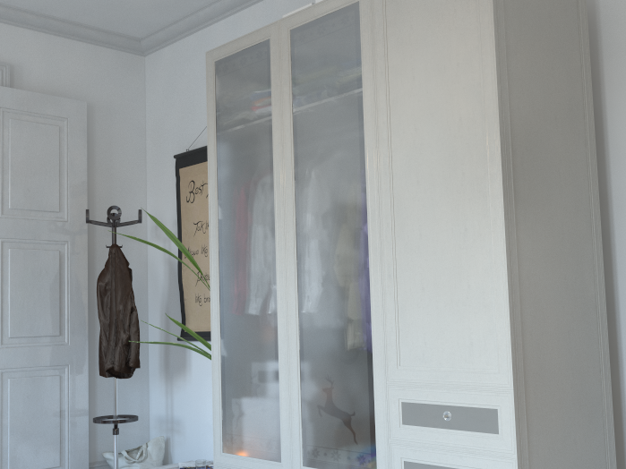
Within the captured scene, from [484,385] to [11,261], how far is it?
116 inches

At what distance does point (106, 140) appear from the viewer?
4.94m

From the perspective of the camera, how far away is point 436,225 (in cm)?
256

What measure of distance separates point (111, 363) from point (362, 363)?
160 cm

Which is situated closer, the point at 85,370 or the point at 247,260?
the point at 85,370

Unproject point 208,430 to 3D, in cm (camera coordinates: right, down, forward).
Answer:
(-60, 113, 453)

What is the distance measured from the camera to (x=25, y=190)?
14.6 feet

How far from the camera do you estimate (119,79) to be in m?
5.05

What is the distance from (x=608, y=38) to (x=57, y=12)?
3096 mm

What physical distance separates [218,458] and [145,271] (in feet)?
6.63

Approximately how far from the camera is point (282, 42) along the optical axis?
3.13 meters

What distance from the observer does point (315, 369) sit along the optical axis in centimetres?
518

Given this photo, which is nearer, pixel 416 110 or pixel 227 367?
pixel 416 110

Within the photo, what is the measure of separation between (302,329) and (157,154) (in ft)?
5.37

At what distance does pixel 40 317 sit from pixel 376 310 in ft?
8.09

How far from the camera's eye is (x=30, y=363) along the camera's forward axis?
4.35 metres

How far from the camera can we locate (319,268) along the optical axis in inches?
207

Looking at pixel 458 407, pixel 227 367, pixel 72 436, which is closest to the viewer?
pixel 458 407

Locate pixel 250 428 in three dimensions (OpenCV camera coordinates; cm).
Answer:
(-44, 136, 553)

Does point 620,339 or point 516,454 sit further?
point 620,339

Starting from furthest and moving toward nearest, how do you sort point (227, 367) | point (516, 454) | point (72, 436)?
point (227, 367) > point (72, 436) > point (516, 454)

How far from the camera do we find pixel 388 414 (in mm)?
2651

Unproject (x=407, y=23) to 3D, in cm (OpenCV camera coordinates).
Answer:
(32, -71, 269)
